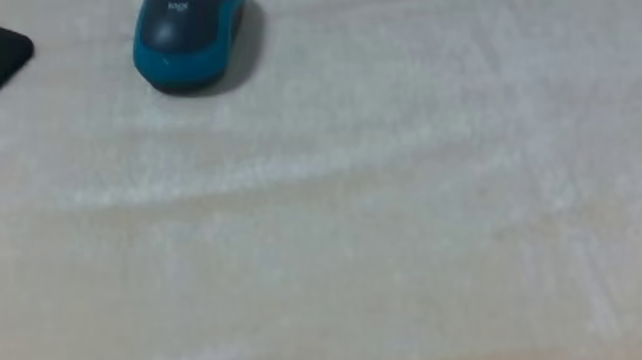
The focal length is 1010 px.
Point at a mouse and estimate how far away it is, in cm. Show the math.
Position in the image: (189, 31)
Opposite edges: (139, 17), (233, 44)
Apparent size = sqrt((233 - 139)^2 + (44 - 17)^2) = 98 px
True size ≈ 5.3 cm
Depth = focal length * true size / apparent size = 1010 * 5.3 / 98 = 54.6 cm
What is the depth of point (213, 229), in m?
0.493
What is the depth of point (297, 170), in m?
0.516
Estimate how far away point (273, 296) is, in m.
0.461
